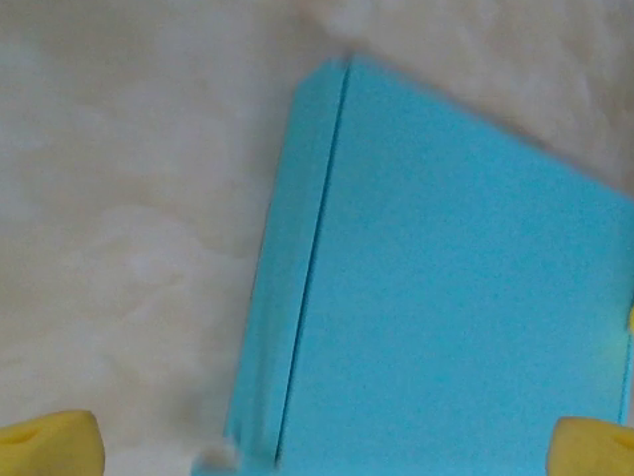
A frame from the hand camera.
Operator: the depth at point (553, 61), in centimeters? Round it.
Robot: 27 cm.
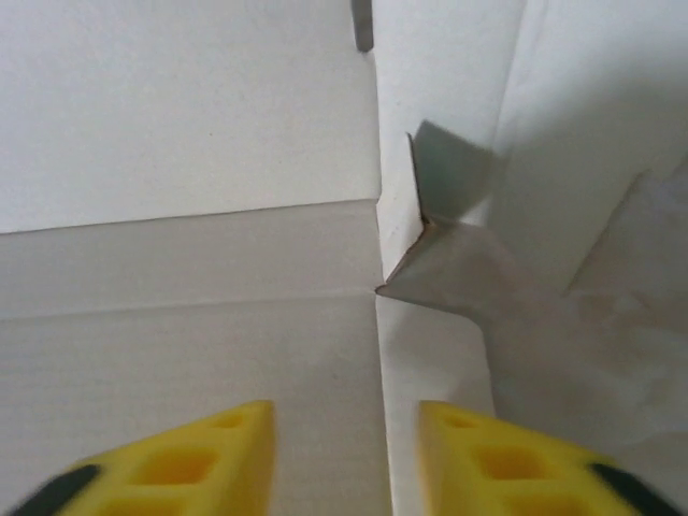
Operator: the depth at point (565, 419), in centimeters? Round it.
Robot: 10 cm.
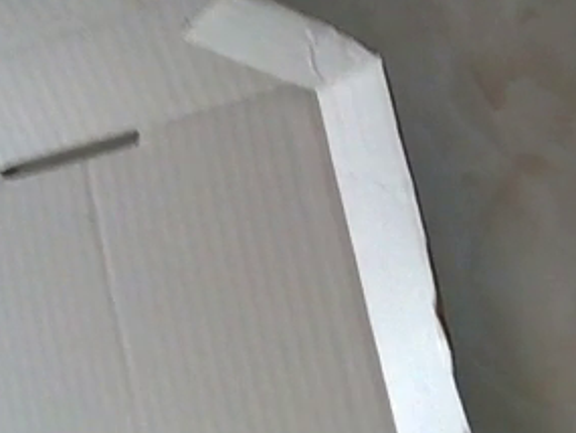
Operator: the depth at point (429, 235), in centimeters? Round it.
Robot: 19 cm.
